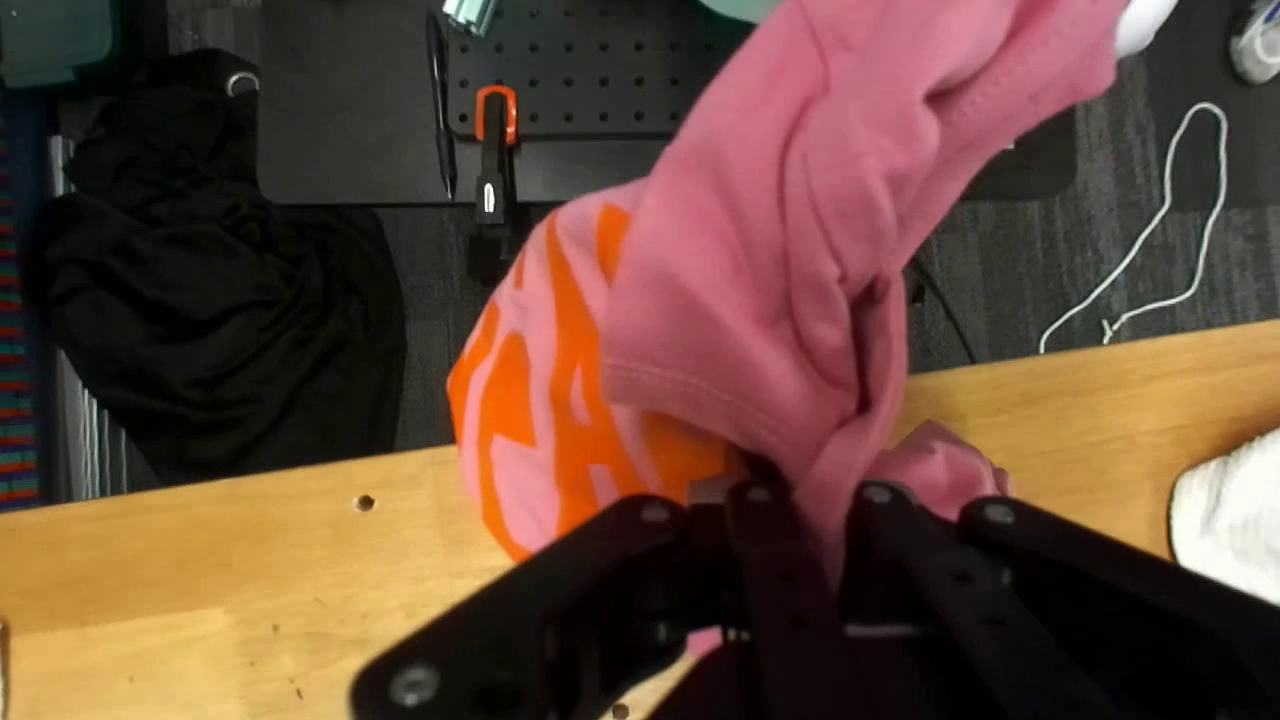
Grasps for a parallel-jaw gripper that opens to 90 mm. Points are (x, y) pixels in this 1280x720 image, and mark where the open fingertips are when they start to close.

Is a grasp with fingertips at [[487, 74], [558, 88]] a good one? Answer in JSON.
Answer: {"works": false, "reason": "slips"}

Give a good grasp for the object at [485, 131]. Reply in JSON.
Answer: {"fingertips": [[473, 160], [524, 159]]}

